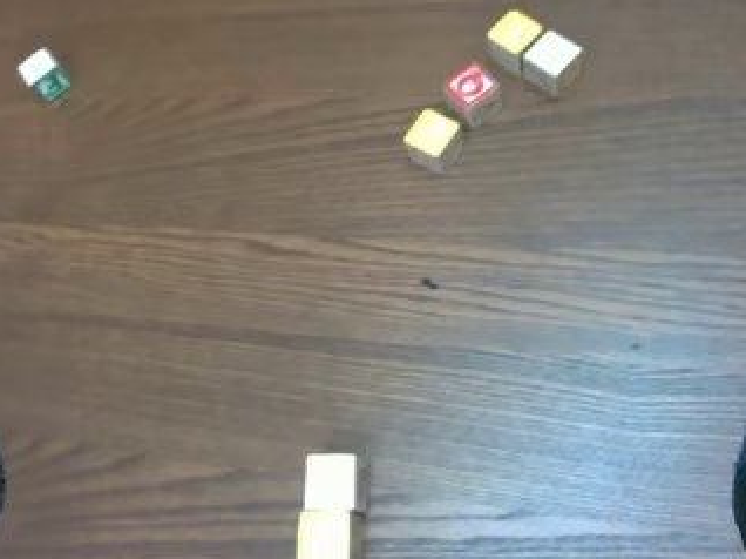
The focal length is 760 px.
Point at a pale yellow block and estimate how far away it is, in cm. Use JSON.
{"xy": [331, 529], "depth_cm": 42.9}
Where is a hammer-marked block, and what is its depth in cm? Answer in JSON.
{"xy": [435, 137], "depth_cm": 53.6}
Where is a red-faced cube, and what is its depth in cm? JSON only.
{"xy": [472, 90], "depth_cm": 54.6}
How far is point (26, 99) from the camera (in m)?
0.701
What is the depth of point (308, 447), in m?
0.487
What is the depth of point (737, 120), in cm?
51.3
